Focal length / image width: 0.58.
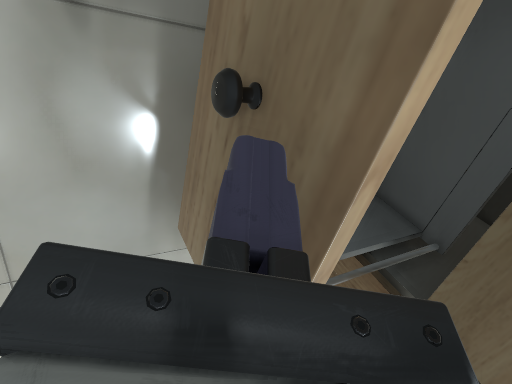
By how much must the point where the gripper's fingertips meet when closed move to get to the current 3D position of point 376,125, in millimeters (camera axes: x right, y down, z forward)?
(60, -23, 13)

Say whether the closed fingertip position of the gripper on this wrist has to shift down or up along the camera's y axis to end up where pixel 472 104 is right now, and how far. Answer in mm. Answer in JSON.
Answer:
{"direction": "up", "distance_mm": 116}

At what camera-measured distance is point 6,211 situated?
1.996 ft

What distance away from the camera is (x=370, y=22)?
142mm

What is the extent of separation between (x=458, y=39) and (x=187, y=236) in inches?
13.58

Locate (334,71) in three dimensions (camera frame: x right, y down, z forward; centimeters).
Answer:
(4.2, -6.5, 16.3)

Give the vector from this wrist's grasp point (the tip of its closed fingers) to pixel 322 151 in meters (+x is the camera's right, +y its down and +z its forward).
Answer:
(0.041, -0.015, 0.045)

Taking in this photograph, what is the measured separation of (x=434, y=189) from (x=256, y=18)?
1.336 ft

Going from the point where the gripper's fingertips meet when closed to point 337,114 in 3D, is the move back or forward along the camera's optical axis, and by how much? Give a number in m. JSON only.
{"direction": "forward", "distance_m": 0.033}

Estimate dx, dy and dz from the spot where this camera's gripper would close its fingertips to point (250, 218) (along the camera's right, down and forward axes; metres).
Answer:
(0.001, 0.016, -0.042)

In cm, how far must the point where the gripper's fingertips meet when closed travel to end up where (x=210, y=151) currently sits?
18.8

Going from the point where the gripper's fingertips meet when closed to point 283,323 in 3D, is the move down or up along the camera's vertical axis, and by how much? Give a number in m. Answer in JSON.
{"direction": "down", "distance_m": 0.035}

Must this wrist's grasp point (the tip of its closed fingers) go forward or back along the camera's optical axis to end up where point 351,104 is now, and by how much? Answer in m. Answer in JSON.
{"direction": "forward", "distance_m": 0.025}

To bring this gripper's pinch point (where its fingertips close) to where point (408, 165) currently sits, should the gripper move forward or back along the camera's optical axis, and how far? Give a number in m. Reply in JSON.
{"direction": "forward", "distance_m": 0.387}

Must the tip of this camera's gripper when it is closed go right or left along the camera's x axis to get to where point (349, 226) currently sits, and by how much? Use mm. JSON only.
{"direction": "right", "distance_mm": 56}

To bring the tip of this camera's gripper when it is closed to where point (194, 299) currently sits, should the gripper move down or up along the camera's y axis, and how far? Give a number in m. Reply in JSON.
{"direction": "down", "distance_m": 0.030}

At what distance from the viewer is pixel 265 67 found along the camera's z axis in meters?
0.216

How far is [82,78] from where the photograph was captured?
1.765 ft

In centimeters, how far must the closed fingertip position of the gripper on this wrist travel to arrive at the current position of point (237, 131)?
13.6
